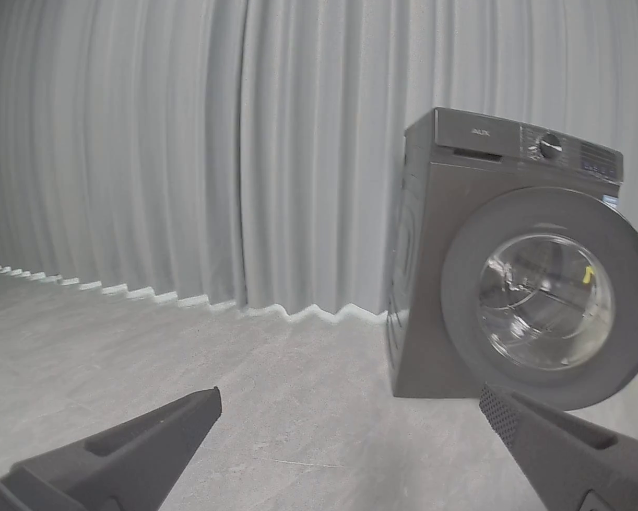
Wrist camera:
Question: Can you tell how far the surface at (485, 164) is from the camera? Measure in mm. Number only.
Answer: 526

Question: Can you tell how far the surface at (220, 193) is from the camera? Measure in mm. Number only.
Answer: 1159

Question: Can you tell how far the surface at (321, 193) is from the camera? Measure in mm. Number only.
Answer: 1125

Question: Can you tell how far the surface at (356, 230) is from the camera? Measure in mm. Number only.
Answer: 1171

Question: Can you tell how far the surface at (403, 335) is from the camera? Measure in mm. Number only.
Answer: 731

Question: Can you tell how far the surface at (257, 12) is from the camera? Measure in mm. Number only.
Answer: 860

